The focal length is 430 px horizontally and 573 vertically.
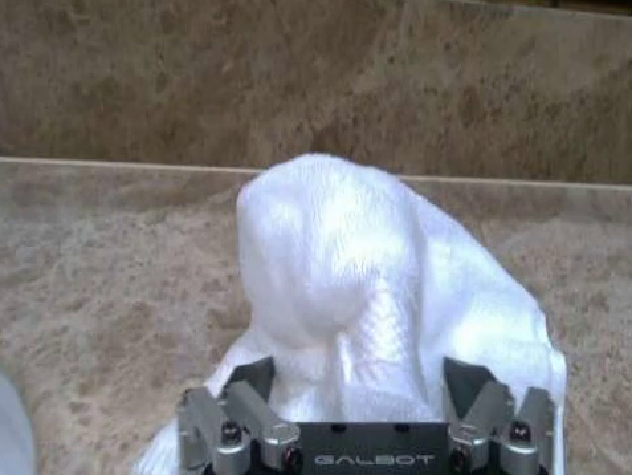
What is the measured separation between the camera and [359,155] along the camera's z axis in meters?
0.405

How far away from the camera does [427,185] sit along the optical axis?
0.406 m

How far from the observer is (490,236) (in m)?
0.360

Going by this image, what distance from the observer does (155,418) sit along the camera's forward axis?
0.792 ft
